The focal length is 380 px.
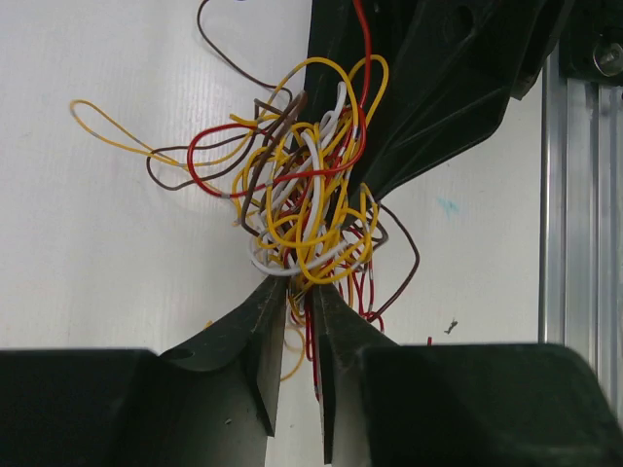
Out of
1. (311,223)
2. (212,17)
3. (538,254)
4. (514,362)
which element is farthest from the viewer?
(538,254)

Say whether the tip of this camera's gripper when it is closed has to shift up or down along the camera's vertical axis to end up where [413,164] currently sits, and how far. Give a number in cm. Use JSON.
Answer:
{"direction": "up", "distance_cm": 4.5}

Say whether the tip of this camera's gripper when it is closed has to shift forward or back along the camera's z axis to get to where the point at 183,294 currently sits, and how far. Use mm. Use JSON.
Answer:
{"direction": "forward", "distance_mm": 85}

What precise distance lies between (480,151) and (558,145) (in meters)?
0.07

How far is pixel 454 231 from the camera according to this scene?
0.27 meters

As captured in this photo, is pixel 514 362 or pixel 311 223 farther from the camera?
pixel 311 223

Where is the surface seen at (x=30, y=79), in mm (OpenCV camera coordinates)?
(-170, -96, 226)

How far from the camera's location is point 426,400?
0.106 feet

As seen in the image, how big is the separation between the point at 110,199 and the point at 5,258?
2.59 inches

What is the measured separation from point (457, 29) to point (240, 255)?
177 millimetres

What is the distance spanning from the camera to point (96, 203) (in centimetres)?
22.9

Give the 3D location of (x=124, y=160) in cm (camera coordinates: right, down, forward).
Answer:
(-11.7, -4.9, 23.4)

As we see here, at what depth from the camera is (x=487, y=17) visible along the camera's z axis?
104 mm

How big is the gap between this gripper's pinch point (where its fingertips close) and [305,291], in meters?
0.02

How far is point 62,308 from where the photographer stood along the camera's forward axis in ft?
0.73

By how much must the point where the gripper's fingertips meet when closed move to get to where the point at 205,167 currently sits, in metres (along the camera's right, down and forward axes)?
(-0.063, -0.062, 0.093)

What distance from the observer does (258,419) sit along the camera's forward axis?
0.11 m

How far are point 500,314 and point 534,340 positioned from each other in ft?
0.11

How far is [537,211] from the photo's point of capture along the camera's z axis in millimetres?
288

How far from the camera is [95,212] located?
228 millimetres

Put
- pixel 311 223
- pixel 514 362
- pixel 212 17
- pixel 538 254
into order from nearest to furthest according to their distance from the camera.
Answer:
pixel 514 362, pixel 311 223, pixel 212 17, pixel 538 254

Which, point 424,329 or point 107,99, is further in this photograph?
point 424,329

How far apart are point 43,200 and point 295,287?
0.596 feet

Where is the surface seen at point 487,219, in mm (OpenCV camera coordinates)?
(127, -14, 279)

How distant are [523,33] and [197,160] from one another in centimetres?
18.8

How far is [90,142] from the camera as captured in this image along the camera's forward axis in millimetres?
230
